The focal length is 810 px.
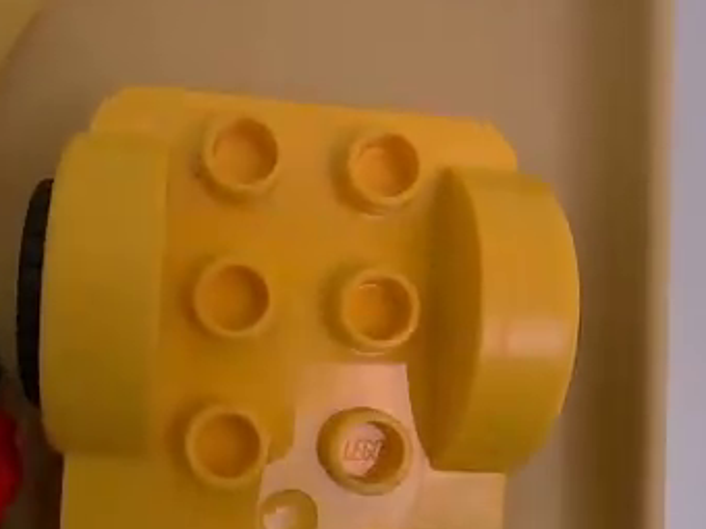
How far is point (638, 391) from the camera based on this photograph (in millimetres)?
115

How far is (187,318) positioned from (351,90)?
4.6 cm

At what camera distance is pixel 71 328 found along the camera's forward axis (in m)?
0.078

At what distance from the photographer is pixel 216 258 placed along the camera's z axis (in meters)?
0.087

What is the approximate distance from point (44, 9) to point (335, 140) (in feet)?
0.155

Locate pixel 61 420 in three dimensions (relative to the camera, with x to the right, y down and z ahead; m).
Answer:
(-0.031, 0.016, 0.081)

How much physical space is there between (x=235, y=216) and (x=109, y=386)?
0.077 ft

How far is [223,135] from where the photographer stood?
9.1 cm

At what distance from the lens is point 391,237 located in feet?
0.306

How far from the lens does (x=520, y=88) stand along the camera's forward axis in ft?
0.404

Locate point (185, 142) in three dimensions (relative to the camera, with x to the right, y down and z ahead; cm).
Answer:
(-1.9, -1.4, 9.1)

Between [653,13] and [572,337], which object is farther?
[653,13]

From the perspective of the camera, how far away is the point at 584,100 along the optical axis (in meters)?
0.125

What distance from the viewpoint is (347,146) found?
9.4 cm

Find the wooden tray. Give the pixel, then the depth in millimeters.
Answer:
(609,100), 125 millimeters

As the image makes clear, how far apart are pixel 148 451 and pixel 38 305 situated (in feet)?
0.064

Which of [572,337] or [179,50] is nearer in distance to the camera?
[572,337]
